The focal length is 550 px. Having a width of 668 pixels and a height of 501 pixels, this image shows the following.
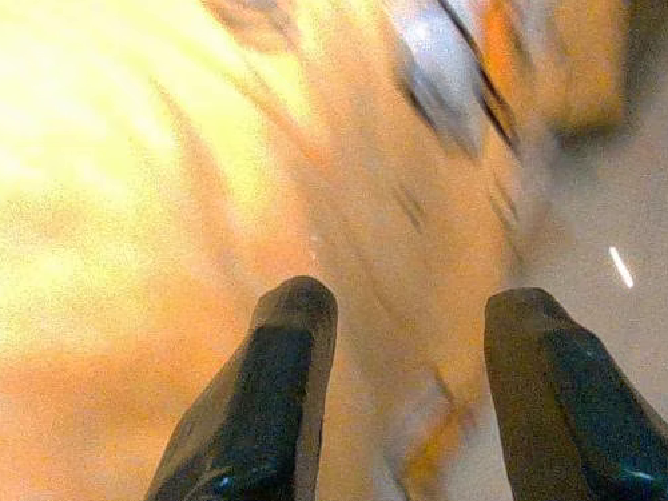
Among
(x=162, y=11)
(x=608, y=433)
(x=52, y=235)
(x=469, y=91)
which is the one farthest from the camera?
(x=469, y=91)

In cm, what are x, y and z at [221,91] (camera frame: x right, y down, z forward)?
(-4.5, -6.4, 22.4)

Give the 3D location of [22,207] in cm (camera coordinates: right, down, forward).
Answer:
(-9.6, -1.3, 17.3)

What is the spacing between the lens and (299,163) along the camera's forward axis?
0.802 feet

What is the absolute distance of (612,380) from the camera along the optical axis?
67mm

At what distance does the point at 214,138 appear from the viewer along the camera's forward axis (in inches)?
8.51

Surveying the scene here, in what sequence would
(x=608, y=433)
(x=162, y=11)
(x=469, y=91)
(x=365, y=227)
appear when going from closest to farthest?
(x=608, y=433) → (x=162, y=11) → (x=365, y=227) → (x=469, y=91)

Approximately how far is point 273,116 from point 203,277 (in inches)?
3.09

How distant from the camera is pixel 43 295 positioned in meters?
0.168

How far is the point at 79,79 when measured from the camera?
202 mm

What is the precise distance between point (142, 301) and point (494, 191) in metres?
0.299

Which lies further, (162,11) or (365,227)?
(365,227)

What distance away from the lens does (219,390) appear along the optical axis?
0.226 feet

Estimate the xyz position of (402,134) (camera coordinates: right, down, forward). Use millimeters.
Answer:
(40, -67, 315)

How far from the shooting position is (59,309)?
17.0cm

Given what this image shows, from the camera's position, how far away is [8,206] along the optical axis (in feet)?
0.564

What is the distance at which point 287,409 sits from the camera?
0.065 meters

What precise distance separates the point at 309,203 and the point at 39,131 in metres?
0.108

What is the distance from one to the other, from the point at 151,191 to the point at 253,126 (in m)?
0.054

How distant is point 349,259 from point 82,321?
13.7 cm

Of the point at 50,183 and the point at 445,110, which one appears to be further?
the point at 445,110

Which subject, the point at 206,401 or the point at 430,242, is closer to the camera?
the point at 206,401

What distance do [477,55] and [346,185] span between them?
167 millimetres
